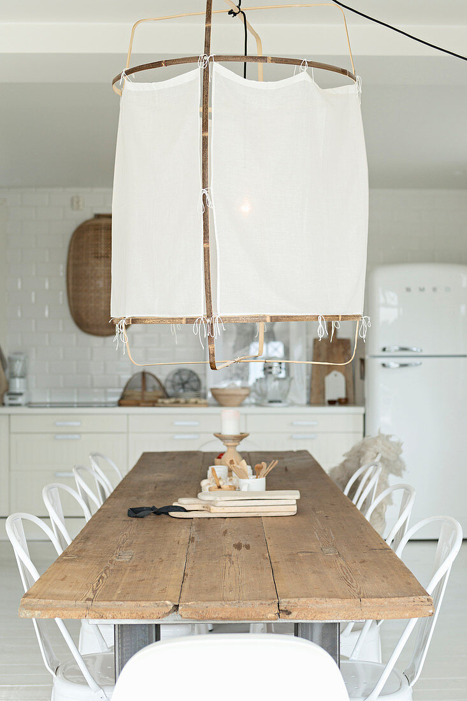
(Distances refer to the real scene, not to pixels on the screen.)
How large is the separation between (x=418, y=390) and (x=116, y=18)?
3188 mm

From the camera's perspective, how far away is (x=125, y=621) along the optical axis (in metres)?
1.54

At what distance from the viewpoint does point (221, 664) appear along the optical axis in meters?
1.15

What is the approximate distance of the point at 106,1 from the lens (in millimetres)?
2777

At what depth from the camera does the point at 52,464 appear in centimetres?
521

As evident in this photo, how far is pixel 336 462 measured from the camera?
5.19m

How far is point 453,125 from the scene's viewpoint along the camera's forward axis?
4.20 meters

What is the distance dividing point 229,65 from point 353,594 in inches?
97.2

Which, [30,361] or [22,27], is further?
[30,361]

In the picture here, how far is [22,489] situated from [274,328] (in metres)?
2.24

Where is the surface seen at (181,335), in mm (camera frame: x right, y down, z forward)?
(-408, -119, 5758)

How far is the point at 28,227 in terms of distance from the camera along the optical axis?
5.81 m

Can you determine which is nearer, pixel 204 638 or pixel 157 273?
pixel 204 638

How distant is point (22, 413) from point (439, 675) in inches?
131

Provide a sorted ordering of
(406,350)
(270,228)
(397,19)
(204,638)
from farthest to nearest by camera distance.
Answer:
(406,350), (397,19), (270,228), (204,638)

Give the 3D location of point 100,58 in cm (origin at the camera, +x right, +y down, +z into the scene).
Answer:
(-55, -121, 302)

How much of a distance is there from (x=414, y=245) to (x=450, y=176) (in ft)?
2.12

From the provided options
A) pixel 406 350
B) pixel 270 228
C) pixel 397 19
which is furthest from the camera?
pixel 406 350

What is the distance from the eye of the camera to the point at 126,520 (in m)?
2.29

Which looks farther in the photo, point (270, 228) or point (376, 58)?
point (376, 58)

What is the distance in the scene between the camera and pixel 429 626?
199 centimetres

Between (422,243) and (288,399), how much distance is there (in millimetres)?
1674

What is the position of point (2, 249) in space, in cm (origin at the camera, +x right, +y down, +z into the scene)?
(-184, -81, 580)
